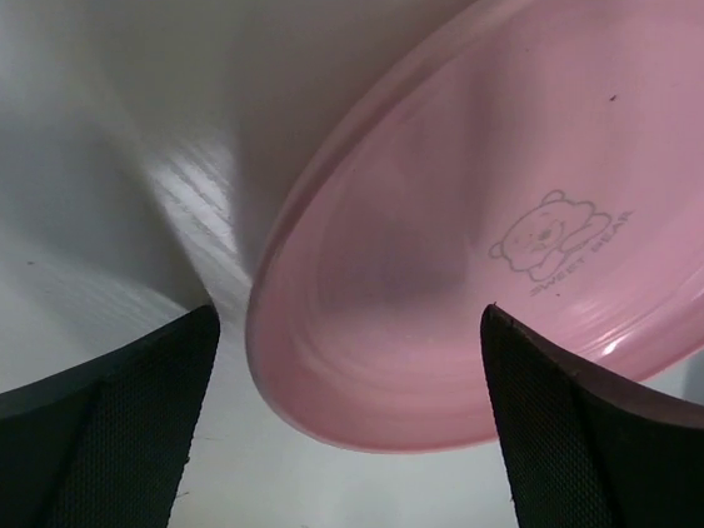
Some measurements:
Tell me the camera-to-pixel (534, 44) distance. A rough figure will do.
11 cm.
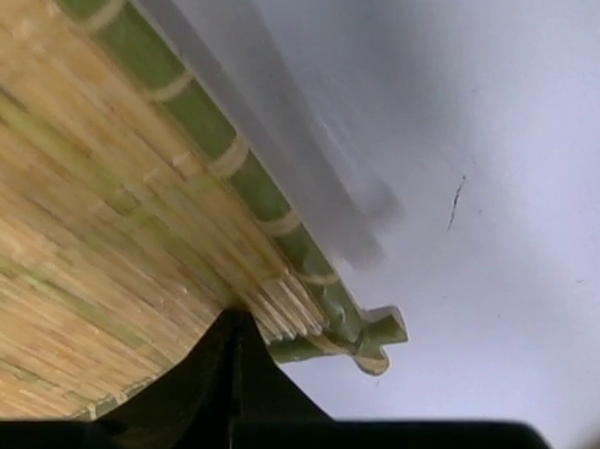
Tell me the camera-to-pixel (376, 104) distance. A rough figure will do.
13 cm.
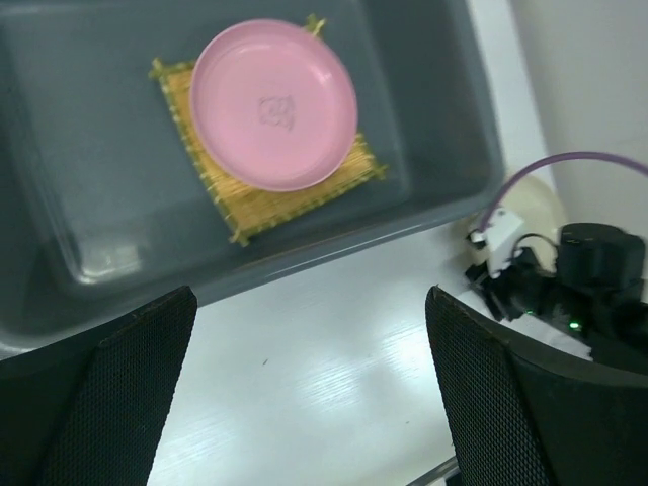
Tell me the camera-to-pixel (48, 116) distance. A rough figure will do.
41 cm.
